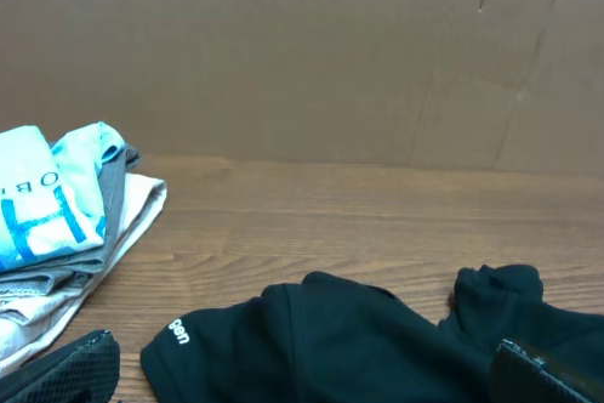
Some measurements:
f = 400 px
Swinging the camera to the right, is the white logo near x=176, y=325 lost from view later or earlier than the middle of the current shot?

Earlier

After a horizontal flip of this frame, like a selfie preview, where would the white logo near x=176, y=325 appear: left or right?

Right

